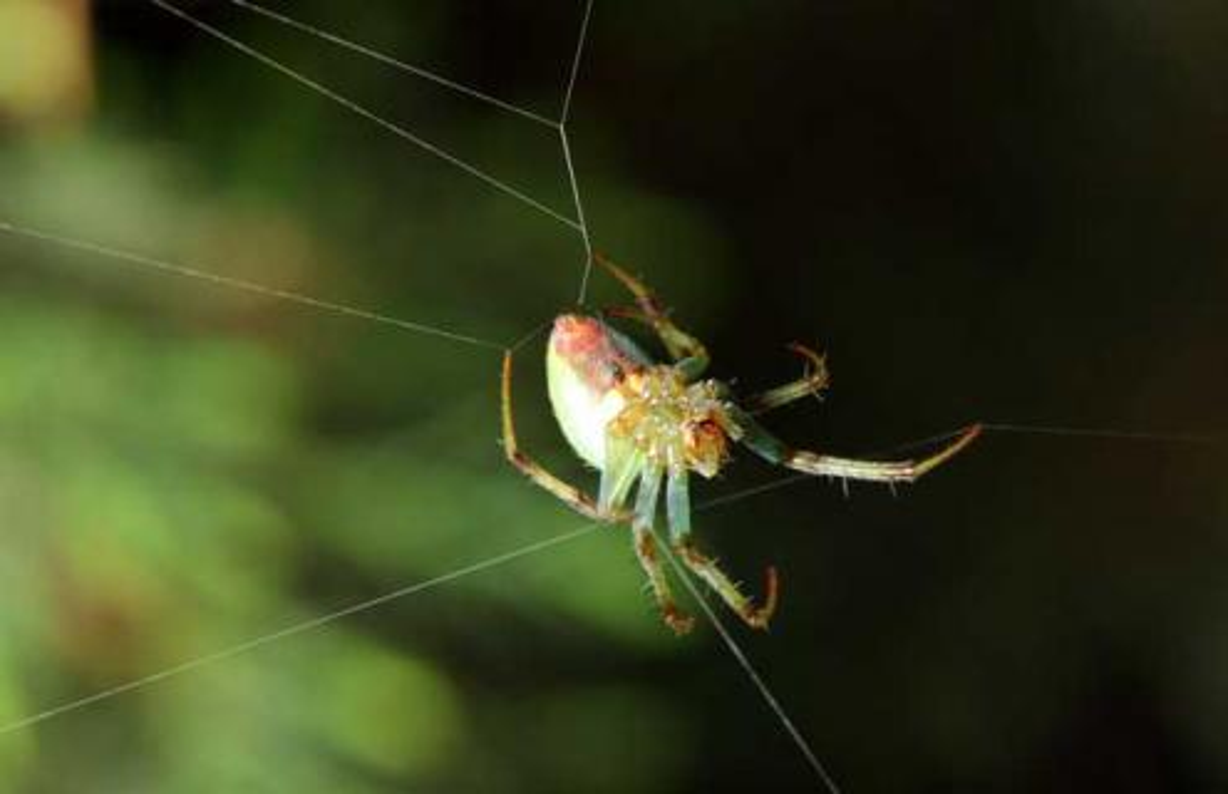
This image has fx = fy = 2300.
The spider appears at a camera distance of 8.9 centimeters.
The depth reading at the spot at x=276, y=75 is 7.7 centimeters.
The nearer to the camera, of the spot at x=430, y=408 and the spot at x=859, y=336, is the spot at x=430, y=408.
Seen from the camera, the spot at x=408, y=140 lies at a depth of 8.4 centimeters.
